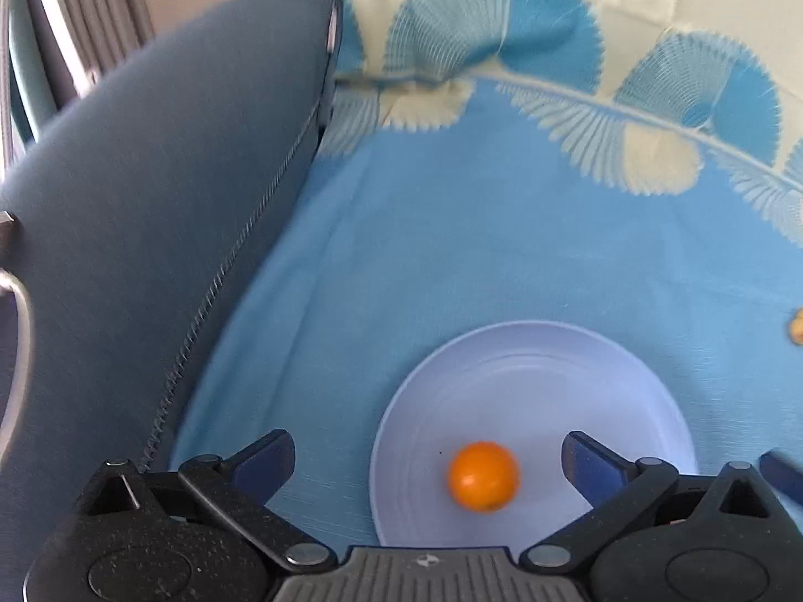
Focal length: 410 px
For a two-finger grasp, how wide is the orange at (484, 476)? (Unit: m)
About 0.038 metres across.
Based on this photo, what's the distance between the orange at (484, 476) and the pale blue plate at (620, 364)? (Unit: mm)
~116 millimetres
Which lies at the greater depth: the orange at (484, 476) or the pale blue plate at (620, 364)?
The pale blue plate is further.
